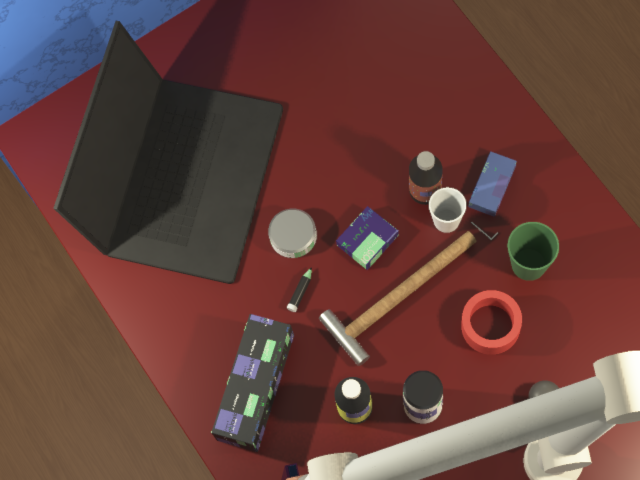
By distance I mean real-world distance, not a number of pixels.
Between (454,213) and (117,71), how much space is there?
651mm

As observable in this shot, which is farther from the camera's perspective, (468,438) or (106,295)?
(106,295)

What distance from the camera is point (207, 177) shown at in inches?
101.25

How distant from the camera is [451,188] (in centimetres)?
246.0

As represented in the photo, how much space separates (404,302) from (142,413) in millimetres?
1137

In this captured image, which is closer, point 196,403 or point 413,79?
point 196,403

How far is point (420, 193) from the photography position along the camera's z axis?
248.9 centimetres

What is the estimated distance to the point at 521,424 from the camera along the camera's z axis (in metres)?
1.917

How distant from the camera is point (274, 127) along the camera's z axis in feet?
8.516

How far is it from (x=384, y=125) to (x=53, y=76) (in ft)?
2.051

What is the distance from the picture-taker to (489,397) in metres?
2.415

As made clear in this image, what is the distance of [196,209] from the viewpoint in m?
2.551

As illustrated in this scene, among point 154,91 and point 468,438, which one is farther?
point 154,91

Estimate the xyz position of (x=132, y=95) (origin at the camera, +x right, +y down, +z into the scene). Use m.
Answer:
(-0.339, -0.262, 2.535)

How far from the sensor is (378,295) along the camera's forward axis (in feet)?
8.165

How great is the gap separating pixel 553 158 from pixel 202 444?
0.815 metres

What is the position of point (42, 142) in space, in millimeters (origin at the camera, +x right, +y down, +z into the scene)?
(-521, -183, 2630)
